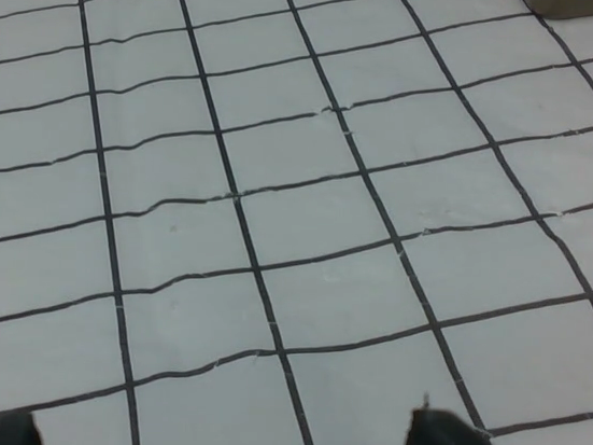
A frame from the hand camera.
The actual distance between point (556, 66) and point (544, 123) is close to 3.8 cm.
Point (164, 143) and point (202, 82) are 4.3 cm apart.
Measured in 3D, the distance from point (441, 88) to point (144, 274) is 14.7 cm.
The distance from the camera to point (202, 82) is 40.8 cm.
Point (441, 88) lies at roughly 39.5 cm from the camera.
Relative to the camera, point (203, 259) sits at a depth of 33.0 cm.
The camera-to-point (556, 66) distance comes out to 40.1 cm.
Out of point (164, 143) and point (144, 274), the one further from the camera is point (164, 143).
